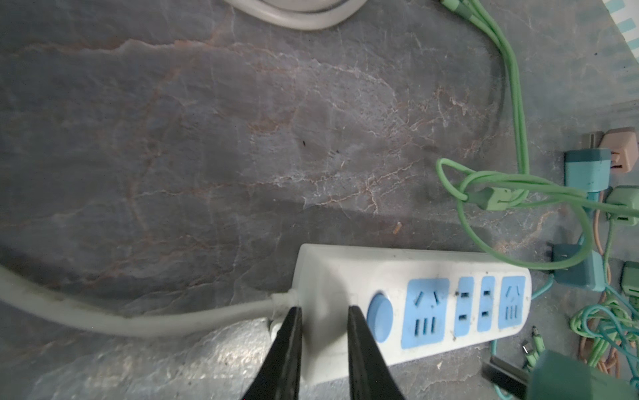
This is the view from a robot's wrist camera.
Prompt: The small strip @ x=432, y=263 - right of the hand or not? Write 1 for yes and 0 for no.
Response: 1

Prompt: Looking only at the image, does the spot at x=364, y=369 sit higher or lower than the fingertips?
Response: Lower.

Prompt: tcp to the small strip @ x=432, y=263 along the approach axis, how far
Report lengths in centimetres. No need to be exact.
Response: 3 cm.

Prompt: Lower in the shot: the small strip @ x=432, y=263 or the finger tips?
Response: The finger tips.

